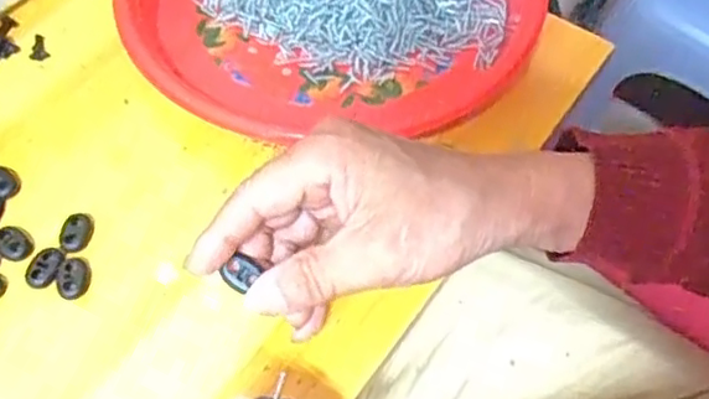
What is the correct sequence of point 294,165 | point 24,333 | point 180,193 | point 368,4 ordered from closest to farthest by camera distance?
point 294,165
point 24,333
point 180,193
point 368,4

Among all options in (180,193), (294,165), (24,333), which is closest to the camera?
(294,165)

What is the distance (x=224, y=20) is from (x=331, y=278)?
0.22 meters

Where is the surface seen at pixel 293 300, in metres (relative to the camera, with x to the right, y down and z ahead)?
(-0.026, 0.042, 0.307)

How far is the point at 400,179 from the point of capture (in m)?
0.29

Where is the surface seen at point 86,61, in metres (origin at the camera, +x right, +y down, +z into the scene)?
(-0.165, -0.085, 0.448)

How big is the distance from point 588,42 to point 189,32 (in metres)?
0.25

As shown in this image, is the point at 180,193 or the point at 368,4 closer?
the point at 180,193

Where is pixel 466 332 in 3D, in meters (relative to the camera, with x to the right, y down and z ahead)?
(0.062, 0.074, 0.406)

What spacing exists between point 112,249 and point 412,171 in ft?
0.55

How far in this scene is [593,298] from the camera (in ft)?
1.38

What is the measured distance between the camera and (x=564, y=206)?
0.32 metres

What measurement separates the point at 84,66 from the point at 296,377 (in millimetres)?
238

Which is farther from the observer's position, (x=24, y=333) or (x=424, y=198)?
(x=24, y=333)

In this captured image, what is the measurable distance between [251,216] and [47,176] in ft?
0.51

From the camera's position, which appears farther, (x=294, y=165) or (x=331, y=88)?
(x=331, y=88)

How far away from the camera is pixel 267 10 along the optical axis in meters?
0.45

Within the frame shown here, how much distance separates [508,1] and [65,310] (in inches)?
12.39

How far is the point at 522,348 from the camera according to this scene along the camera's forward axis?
400mm

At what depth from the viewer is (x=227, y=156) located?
16.13 inches

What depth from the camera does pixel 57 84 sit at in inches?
17.10

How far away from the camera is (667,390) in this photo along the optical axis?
15.17 inches

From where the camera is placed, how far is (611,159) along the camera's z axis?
34.1 centimetres
